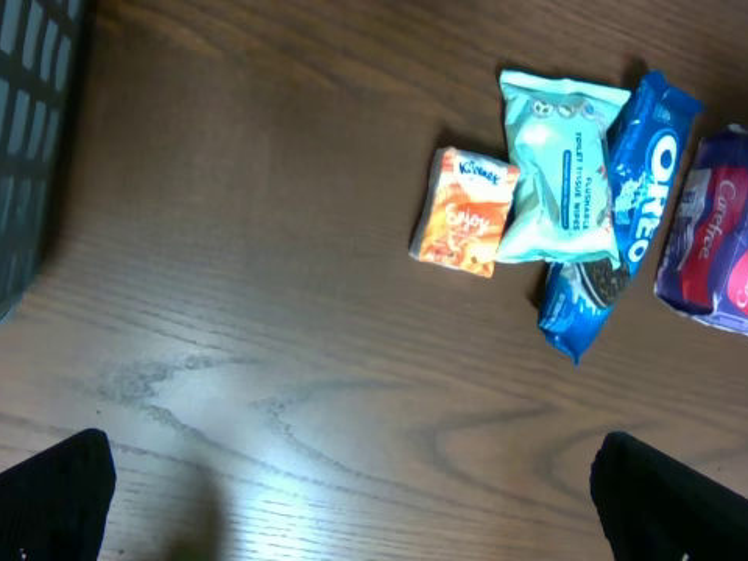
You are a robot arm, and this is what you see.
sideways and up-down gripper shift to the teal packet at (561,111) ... Right by 13 centimeters, up by 3 centimeters.
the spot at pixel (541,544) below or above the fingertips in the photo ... Below.
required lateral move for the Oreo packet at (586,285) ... Right.
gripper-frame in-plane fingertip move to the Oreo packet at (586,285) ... Right by 16 centimeters, down by 8 centimeters.
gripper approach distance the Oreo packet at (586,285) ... 23 centimeters.
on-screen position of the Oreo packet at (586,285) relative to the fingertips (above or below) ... Above.
